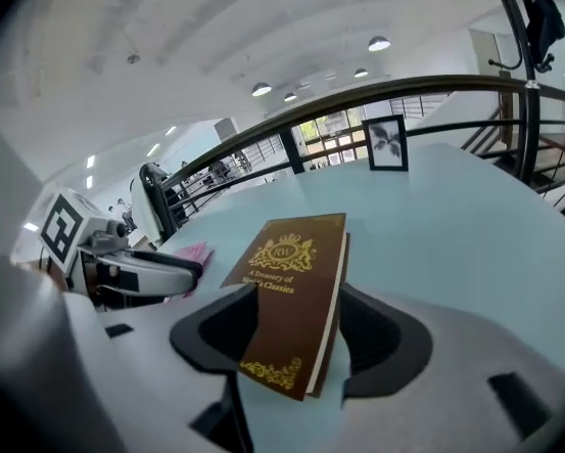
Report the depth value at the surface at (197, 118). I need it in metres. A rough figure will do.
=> 3.2
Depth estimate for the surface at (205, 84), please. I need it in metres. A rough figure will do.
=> 3.1
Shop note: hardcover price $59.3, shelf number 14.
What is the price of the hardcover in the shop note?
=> $59.3
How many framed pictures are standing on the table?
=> One
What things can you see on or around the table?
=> A brown book, a framed picture, something pink, a black railing, a gripper and ceiling lights
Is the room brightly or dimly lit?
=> Brightly lit
